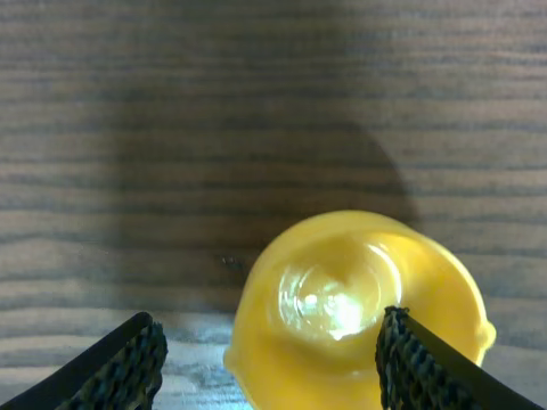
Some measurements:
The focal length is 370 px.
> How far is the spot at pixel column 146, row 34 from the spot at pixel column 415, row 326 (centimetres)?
11.7 centimetres
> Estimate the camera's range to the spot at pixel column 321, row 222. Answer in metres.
0.106 metres
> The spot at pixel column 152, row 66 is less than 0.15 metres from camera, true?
Yes
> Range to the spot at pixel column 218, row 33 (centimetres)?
12.0 centimetres
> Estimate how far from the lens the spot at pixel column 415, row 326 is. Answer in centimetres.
8.6 centimetres
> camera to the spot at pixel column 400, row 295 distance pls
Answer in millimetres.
113 millimetres
